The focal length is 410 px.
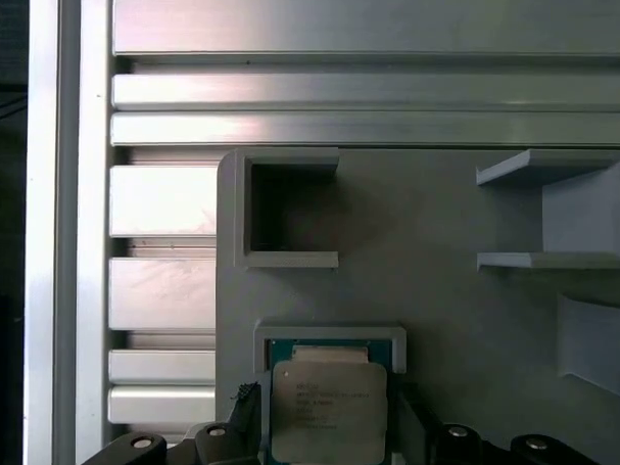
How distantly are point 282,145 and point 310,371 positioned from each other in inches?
3.68

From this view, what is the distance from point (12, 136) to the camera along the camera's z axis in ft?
3.319

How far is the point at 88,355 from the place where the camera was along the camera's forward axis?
0.561 ft

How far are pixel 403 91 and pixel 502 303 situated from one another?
0.099m

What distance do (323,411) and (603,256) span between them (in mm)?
108

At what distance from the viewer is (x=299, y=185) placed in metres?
0.167

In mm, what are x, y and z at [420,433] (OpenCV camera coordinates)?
(32, 59, 117)

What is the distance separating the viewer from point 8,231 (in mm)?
999

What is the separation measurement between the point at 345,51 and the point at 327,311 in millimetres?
111

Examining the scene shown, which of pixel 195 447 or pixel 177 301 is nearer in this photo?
pixel 195 447

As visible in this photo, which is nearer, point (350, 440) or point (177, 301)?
point (350, 440)

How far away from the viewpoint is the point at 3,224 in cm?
99.9

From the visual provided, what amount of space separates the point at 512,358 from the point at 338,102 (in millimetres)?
130

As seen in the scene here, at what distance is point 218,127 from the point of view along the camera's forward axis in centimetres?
17.5

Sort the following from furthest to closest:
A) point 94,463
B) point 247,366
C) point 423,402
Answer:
point 247,366 > point 423,402 > point 94,463

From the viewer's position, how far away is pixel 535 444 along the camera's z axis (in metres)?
0.104

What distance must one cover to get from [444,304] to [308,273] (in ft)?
0.188

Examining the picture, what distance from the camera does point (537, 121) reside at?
0.579 ft

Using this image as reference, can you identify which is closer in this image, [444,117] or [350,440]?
[350,440]

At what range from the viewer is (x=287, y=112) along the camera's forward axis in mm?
176

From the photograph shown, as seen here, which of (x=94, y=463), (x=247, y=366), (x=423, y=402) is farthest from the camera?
(x=247, y=366)

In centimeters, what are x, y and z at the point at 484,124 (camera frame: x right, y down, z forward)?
(7.6, -4.7, 17.6)

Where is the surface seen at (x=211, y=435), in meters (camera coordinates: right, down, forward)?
(-0.026, 0.054, 0.106)
